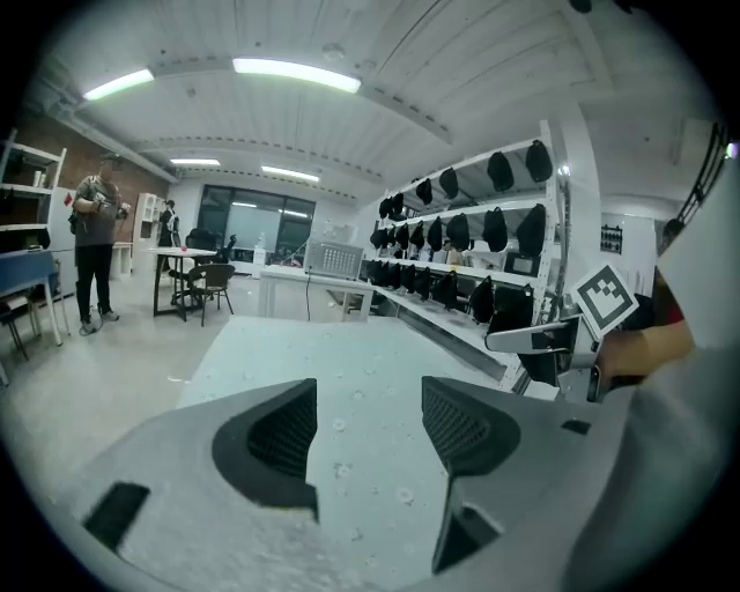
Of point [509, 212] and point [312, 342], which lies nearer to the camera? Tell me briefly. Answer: Should be point [312, 342].
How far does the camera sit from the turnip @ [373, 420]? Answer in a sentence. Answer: No turnip in view, so I can't say.
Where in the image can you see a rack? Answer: [474, 271]
